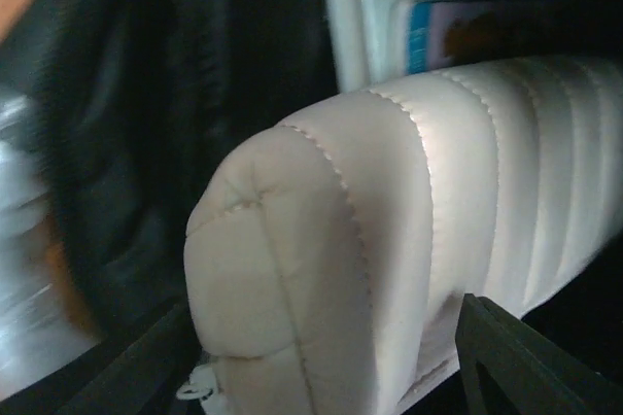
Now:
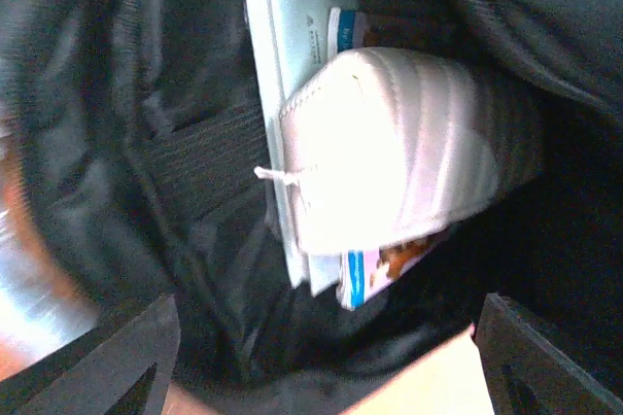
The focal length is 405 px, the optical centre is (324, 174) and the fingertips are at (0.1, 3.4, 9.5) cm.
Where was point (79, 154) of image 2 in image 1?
[131, 207]
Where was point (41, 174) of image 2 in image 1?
[87, 237]
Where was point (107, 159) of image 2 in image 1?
[163, 211]
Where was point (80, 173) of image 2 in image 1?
[133, 229]
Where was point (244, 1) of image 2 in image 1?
out of view
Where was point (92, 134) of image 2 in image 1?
[145, 179]
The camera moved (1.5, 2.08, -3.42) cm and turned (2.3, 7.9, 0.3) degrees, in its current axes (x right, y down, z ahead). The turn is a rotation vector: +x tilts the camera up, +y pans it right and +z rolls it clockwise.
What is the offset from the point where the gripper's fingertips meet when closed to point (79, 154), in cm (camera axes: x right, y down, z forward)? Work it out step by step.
Match in image 1: (131, 207)
Lens distortion: small
Without the rotation = (131, 207) rotated by (-2.3, -7.9, -0.3) degrees = (56, 228)
Parallax in y = 228 - 154 = 74 px
Pixels from centre = 228 - 174 = 54 px
Depth = (focal length × move down - pixels from centre × move ahead) / parallax = (405 × 2.08 - 54 × (-3.42)) / 74 = (842.4 - (-184.68)) / 74 = 1027.08 / 74 = 13.9 cm
Right of the camera = (x - centre x) × depth / focal length = (79 - 324) × 13.9 / 405 = -8.4 cm
Down from the camera = (y - centre y) × depth / focal length = (154 - 174) × 13.9 / 405 = -0.7 cm
Offset = (right, down, depth) - fingertips = (-8.4, -0.7, 13.9) - (0.1, 3.4, 9.5) = (-8.5, -4.1, 4.4) cm
Between the fingers? no
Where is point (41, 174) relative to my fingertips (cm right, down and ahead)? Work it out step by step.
Match in image 1: (87, 237)
Lens distortion: small
Without the rotation = (87, 237) rotated by (-2.3, -7.9, -0.3) degrees = (3, 262)
Parallax in y = 262 - 174 = 88 px
Pixels from centre = 262 - 174 = 88 px
Depth = (focal length × move down - pixels from centre × move ahead) / parallax = (405 × 2.08 - 88 × (-3.42)) / 88 = (842.4 - (-300.96)) / 88 = 1143.36 / 88 = 13.0 cm
Right of the camera = (x - centre x) × depth / focal length = (41 - 324) × 13.0 / 405 = -9.1 cm
Down from the camera = (y - centre y) × depth / focal length = (174 - 174) × 13.0 / 405 = 0.0 cm
Offset = (right, down, depth) - fingertips = (-9.1, 0.0, 13.0) - (0.1, 3.4, 9.5) = (-9.2, -3.4, 3.5) cm
Between the fingers? no
